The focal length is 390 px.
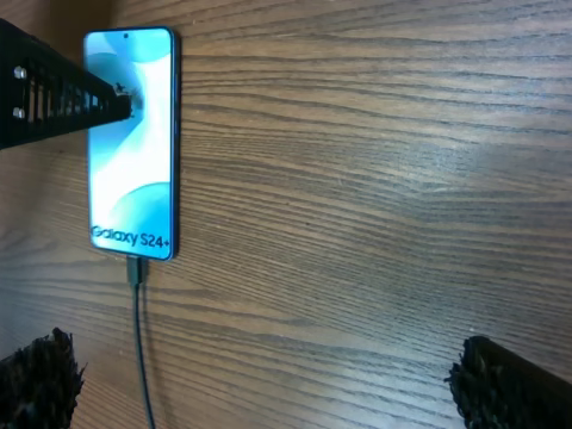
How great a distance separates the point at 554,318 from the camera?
175 millimetres

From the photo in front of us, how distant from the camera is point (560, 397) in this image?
6.6 cm

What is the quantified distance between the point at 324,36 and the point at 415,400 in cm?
20.2

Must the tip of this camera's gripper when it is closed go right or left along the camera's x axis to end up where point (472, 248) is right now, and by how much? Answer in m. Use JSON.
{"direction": "right", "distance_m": 0.092}

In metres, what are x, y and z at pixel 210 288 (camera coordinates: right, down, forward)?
(-0.053, 0.052, 0.268)

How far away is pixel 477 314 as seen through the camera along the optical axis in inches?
7.48

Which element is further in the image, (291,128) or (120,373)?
(120,373)

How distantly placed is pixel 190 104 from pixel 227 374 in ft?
0.62

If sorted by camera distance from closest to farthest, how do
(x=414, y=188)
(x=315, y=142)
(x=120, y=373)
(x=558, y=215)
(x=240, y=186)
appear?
(x=558, y=215)
(x=414, y=188)
(x=315, y=142)
(x=240, y=186)
(x=120, y=373)

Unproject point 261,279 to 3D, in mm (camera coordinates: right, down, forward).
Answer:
(-16, 41, 247)

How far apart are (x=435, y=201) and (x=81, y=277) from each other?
30.0 centimetres

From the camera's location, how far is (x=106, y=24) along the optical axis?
28.1 centimetres

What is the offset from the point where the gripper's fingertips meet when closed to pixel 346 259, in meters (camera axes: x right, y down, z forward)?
(0.036, -0.009, 0.123)

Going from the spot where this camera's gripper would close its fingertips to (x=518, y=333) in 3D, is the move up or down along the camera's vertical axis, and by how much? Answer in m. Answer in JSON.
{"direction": "down", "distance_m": 0.021}

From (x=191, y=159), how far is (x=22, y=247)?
0.24 metres

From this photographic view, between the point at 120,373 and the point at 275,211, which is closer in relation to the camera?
the point at 275,211

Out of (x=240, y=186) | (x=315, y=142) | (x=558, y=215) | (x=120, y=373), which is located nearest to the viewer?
(x=558, y=215)

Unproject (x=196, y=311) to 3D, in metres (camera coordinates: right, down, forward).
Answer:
(-0.065, 0.070, 0.277)

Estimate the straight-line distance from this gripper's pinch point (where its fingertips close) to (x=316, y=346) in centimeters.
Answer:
14.9

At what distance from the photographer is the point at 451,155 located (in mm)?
186

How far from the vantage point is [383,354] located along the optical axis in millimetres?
215

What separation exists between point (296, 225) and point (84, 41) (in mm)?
227

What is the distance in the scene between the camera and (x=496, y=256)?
183 mm

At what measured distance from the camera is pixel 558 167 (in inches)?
6.57

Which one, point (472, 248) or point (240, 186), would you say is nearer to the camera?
point (472, 248)

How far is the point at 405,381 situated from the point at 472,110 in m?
0.14

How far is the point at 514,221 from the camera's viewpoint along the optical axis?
177 millimetres
